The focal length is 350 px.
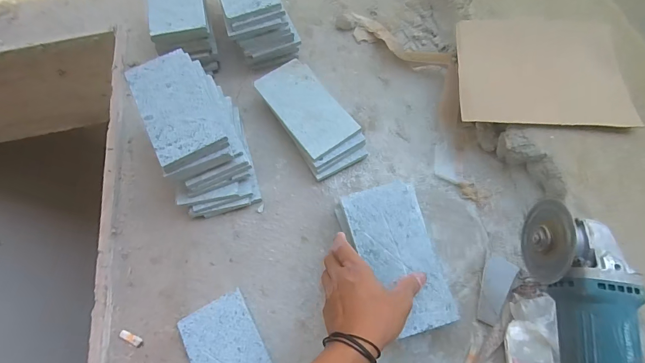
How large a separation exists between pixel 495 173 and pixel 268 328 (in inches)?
17.03

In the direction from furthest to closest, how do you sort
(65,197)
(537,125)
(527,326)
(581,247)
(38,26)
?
(65,197) > (38,26) > (537,125) > (527,326) > (581,247)

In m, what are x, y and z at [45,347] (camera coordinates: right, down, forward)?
(-1.291, 0.770, 1.615)

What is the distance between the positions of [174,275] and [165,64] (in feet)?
1.112

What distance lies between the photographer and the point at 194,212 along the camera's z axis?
0.559 metres

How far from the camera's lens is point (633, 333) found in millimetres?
306

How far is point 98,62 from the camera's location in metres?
0.833

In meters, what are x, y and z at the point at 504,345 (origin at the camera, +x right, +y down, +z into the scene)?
(0.243, 0.219, 0.464)

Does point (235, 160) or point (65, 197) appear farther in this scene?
point (65, 197)

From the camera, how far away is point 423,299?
446 mm

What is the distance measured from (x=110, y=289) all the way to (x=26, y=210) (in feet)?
4.319

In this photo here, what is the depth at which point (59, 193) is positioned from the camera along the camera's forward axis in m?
1.557

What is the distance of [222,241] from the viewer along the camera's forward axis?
565 millimetres

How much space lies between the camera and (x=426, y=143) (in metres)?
0.608

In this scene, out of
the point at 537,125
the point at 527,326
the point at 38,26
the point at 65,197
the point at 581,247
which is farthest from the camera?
the point at 65,197

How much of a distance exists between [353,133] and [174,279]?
0.372 metres

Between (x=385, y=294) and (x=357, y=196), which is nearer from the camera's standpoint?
(x=385, y=294)

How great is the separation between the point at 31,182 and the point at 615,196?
188.0 centimetres

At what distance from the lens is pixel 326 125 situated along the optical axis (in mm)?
588

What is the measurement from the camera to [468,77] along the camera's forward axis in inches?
21.83

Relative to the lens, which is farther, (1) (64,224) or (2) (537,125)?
(1) (64,224)

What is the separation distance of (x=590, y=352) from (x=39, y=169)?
6.054 feet

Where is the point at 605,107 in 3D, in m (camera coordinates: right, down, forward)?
(0.422, -0.110, 0.517)
